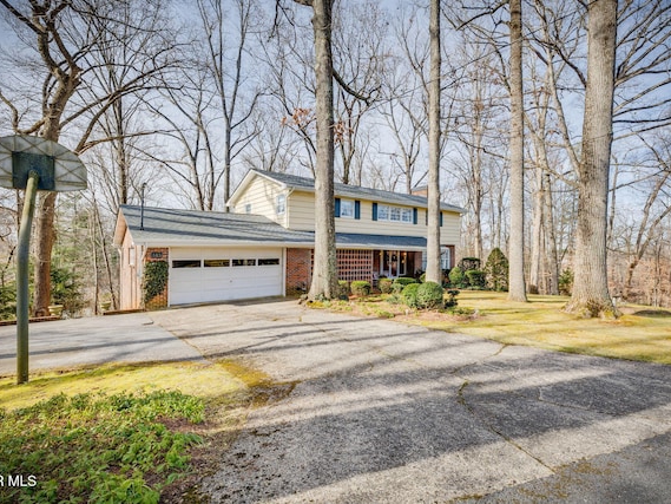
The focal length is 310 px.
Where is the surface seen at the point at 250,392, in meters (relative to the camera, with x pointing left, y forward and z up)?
(0.99, 3.71, -1.66)

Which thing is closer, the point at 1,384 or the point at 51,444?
the point at 51,444

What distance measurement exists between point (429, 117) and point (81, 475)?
11166 mm

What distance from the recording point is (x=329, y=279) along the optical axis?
10.1 meters

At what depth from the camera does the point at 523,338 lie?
593cm

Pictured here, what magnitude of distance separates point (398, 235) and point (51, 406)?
17.0 metres

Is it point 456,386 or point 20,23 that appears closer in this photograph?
point 456,386

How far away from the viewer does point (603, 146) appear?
7473mm

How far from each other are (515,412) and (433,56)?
10.8 metres

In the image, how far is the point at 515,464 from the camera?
90.0 inches

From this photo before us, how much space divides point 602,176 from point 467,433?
8.18 m

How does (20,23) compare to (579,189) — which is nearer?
(579,189)

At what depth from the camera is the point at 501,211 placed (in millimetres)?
27969

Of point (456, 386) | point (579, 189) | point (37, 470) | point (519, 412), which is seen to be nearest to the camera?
point (37, 470)

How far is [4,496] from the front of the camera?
82.0 inches

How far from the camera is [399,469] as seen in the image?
228 cm

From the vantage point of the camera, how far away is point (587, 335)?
6.00 metres

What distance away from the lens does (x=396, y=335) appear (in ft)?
20.6

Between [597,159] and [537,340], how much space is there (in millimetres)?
5211

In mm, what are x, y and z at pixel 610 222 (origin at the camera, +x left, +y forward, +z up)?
(-20145, 21586, 2165)

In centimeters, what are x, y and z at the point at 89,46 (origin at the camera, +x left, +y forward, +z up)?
(826, 1087, 691)

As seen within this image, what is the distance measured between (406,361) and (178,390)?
3.09 meters

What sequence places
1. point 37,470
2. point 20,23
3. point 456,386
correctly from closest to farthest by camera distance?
1. point 37,470
2. point 456,386
3. point 20,23
